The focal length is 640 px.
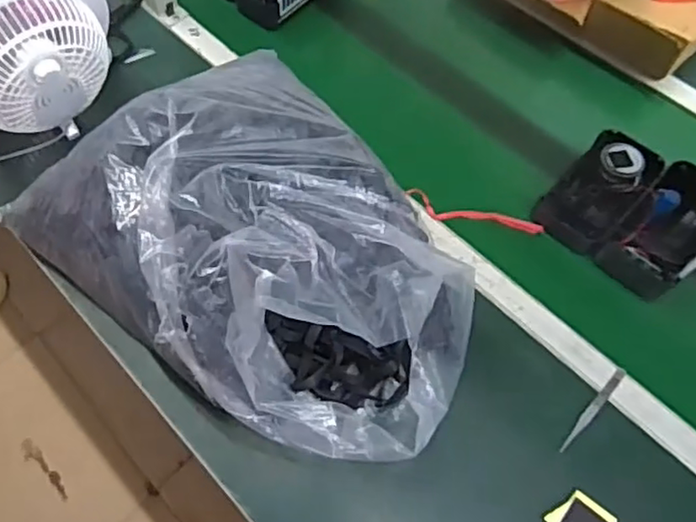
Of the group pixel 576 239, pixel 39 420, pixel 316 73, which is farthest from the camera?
pixel 39 420

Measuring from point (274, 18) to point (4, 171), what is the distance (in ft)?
1.571

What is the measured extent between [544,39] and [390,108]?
0.895 feet

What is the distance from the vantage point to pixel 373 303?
2.327 ft

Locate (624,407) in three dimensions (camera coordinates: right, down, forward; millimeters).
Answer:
(315, 168, 789)

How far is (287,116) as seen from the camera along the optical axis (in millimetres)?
789

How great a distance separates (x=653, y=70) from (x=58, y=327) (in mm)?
1352

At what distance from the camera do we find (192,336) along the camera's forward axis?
2.181ft

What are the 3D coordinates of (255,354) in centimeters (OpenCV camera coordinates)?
(-10.7, 10.6, 71.7)

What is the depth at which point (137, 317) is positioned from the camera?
73.9 cm

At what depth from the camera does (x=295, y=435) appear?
0.706 metres

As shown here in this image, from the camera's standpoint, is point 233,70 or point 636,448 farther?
point 233,70

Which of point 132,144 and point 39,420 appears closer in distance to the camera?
point 132,144

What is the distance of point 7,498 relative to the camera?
4.483ft

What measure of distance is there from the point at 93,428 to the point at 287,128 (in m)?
0.994

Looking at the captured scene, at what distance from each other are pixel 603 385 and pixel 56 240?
2.268 feet

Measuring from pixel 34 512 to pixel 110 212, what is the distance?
38.26 inches

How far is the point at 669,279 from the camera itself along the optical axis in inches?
31.95

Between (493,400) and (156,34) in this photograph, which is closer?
(493,400)

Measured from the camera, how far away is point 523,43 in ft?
3.611

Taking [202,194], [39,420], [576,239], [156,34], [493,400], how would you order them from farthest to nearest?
1. [39,420]
2. [156,34]
3. [576,239]
4. [493,400]
5. [202,194]

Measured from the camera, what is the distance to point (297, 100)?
814mm

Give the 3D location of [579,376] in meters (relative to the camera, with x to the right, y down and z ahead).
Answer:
(0.269, 0.137, 0.800)
